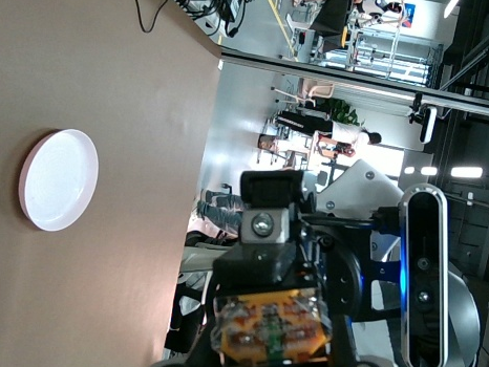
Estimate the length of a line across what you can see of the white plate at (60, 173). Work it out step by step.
Physical size ≈ 18.6 cm
Edges: (45, 230), (70, 129)
Apparent size = √((70 - 45)² + (230 - 129)²) = 104 px
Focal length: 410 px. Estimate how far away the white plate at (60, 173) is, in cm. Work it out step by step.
Distance = focal length × physical size / apparent size = 410 × 18.6 / 104 = 73.3 cm
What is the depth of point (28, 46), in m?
0.611
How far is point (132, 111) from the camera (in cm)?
94.5
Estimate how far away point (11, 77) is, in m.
0.593
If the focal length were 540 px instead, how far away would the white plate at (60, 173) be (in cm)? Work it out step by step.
Distance = focal length × physical size / apparent size = 540 × 18.6 / 104 = 96.6 cm
